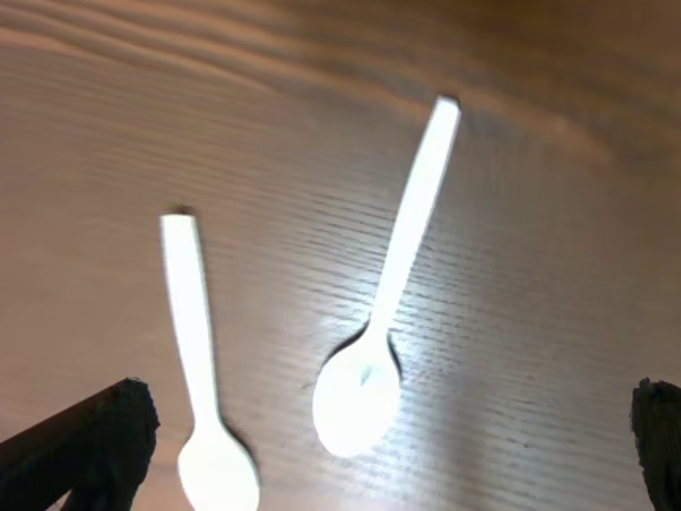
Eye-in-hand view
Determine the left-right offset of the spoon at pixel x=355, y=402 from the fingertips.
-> Left by 1.4 cm
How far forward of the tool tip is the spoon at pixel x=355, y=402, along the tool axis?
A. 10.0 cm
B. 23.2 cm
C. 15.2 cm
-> A
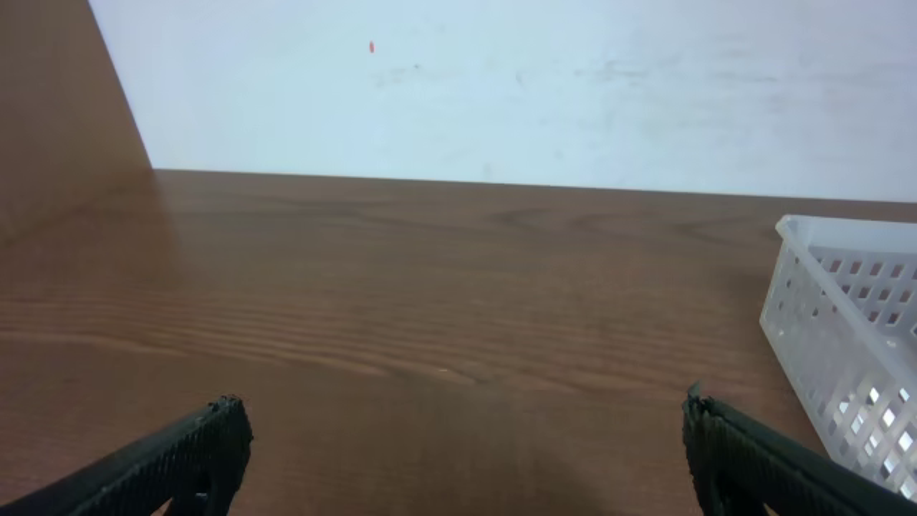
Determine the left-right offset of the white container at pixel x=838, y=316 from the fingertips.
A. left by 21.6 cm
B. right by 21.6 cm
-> B
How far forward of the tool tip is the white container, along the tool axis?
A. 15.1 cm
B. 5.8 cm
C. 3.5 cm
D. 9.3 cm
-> A
